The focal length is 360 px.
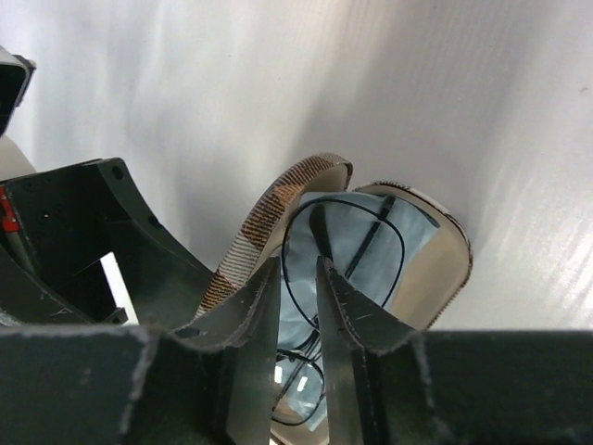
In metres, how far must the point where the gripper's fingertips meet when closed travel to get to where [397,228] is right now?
0.044

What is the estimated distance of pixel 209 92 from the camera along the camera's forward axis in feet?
0.671

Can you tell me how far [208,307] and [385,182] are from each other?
0.088 metres

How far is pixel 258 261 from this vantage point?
0.349 ft

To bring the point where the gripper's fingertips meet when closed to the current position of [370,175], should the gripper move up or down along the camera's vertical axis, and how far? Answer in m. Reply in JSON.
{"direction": "up", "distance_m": 0.039}

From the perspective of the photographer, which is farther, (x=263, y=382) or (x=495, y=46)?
(x=495, y=46)

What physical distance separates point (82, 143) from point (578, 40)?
1.027ft

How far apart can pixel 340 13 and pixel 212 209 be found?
0.125 m

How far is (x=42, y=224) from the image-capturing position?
0.502ft

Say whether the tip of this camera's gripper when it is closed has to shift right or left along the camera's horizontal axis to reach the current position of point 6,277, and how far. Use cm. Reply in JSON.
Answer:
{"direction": "left", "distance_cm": 10.4}

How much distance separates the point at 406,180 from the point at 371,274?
44 millimetres

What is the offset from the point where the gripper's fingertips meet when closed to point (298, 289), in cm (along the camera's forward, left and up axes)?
(1.6, 0.0, -1.3)

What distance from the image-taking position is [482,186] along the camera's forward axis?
0.138 meters

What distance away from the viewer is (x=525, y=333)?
0.111 ft

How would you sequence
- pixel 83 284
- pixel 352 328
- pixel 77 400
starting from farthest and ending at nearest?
pixel 83 284 → pixel 352 328 → pixel 77 400

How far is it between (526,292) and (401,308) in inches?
1.90

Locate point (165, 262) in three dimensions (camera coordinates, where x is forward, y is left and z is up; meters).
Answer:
(0.182, 0.068, -0.019)

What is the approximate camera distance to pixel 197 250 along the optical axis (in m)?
0.230

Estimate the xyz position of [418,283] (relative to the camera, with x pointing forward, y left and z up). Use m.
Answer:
(0.153, -0.050, -0.025)

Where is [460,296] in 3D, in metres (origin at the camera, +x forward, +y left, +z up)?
(0.148, -0.066, -0.029)

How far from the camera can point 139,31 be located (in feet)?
0.750

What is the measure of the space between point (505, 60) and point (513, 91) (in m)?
0.011

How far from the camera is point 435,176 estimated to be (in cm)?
14.6

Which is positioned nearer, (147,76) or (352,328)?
(352,328)

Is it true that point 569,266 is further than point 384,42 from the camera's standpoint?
No

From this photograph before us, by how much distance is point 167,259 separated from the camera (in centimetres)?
18.1

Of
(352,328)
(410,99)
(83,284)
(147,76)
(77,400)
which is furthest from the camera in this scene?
(147,76)
